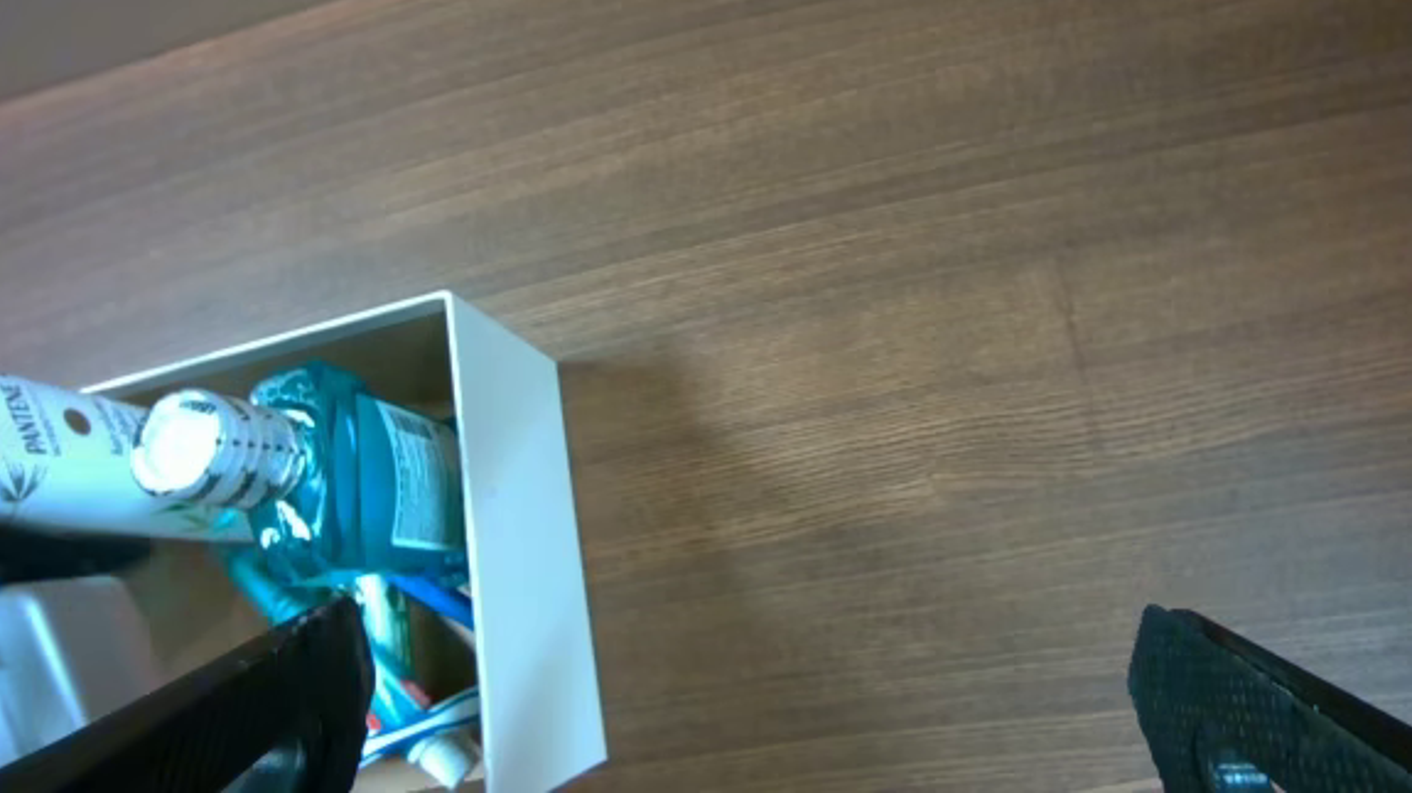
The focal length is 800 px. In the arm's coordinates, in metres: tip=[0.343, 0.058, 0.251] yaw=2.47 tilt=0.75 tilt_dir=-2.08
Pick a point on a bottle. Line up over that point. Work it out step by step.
Bottle: pixel (318, 457)
Where the gripper would land: (858, 614)
Error right in the image ≈ -0.168 m
Error up in the image ≈ 0.047 m
Image right, in the arm's axes = (cos(yaw), sin(yaw)) = (cos(2.47), sin(2.47)) = (-0.783, 0.622)
Image up, in the arm's axes = (-sin(yaw), cos(yaw)) = (-0.622, -0.783)
Move = error right × image right + error up × image up = -0.168 × (-0.783, 0.622) + 0.047 × (-0.622, -0.783) = (0.102, -0.141) m
New position = tip + move = (0.343, 0.058) + (0.102, -0.141) = (0.445, -0.083) m
Distance to move = √(0.102² + (-0.141)²) = 0.174 m
Lined up before the move (within 0.02 m)? 0.174 ≥ 0.02, so no
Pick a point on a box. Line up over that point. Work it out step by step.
Box: pixel (529, 649)
Where the gripper would land: (858, 614)
Error right in the image ≈ -0.118 m
Error up in the image ≈ -0.014 m
Image right, in the arm's axes = (cos(yaw), sin(yaw)) = (cos(2.47), sin(2.47)) = (-0.783, 0.622)
Image up, in the arm's axes = (-sin(yaw), cos(yaw)) = (-0.622, -0.783)
Move = error right × image right + error up × image up = -0.118 × (-0.783, 0.622) + (-0.014) × (-0.622, -0.783) = (0.101, -0.062) m
New position = tip + move = (0.343, 0.058) + (0.101, -0.062) = (0.444, -0.004) m
Distance to move = √(0.101² + (-0.062)²) = 0.119 m
Lined up before the move (within 0.02 m)? 0.119 ≥ 0.02, so no
